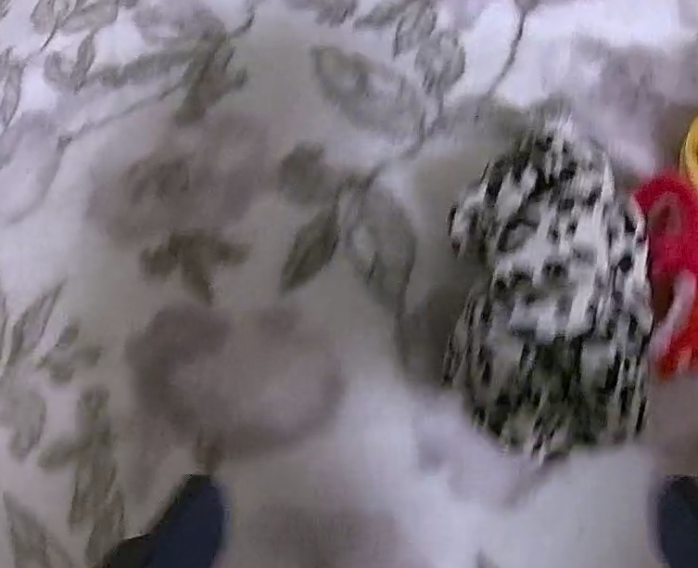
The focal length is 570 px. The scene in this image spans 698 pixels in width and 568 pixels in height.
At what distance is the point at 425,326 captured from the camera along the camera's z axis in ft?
0.531

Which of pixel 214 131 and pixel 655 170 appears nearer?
pixel 655 170

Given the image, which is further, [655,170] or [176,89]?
[176,89]

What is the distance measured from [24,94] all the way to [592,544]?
30.1 centimetres

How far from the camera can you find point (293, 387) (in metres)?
0.162

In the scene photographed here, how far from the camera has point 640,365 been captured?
0.122 m

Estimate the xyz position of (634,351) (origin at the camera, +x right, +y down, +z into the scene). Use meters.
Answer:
(0.067, 0.015, 0.121)

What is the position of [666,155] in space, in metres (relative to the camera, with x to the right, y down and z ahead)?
(0.107, -0.046, 0.169)

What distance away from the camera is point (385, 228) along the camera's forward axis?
176mm

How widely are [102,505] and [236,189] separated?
0.112 metres

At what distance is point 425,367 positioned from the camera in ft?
0.516

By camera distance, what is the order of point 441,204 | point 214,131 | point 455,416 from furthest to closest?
point 214,131 > point 441,204 > point 455,416

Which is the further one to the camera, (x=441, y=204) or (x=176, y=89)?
(x=176, y=89)

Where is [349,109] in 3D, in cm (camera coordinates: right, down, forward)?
(-0.1, -6.1, 19.5)

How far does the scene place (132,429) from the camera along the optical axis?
16.6 cm

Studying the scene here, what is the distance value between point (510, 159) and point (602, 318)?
0.051m

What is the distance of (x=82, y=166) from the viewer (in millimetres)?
210

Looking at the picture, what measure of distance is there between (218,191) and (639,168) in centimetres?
14.3

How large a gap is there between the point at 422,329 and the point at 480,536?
0.198ft

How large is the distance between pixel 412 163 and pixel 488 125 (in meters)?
0.029

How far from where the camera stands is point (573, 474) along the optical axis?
0.139 metres

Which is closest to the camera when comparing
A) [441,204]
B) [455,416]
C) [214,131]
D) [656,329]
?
[656,329]

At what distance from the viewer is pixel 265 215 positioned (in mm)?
185
